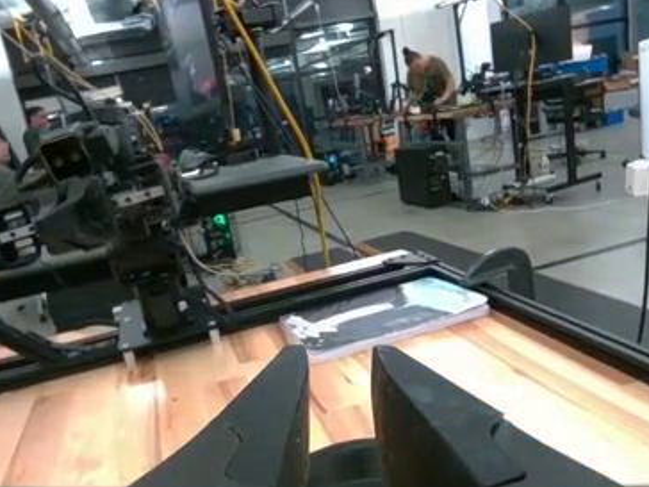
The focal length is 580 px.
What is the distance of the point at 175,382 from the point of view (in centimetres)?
61.4

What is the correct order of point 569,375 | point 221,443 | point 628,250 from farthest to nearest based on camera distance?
point 628,250 > point 569,375 > point 221,443

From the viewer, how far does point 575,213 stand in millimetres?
4236

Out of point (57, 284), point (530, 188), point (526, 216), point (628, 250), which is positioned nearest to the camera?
point (57, 284)

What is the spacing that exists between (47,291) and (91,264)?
0.097 meters

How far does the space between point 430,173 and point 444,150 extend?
0.230 m

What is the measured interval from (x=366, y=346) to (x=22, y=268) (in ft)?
2.486

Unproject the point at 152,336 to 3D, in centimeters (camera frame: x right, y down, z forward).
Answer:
(-21.3, 11.5, 70.2)

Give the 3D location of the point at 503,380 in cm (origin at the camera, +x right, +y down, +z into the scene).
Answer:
(15.7, 12.1, 51.4)

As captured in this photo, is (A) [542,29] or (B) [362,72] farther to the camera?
(B) [362,72]

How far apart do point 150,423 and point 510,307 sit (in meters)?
0.395

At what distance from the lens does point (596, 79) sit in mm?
4658

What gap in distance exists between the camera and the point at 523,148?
4846 mm

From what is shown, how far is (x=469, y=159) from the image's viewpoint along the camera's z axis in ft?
16.721

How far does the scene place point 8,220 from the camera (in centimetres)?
56.0

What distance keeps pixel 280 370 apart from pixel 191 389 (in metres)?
0.535

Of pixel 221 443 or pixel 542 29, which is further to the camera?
pixel 542 29

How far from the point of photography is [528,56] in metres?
4.505

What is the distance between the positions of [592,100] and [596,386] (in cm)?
496.8

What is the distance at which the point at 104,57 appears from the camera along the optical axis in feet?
15.438

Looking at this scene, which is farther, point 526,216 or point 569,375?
point 526,216

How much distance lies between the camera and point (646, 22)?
5191mm

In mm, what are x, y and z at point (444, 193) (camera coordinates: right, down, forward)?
(1042, -430, 5148)
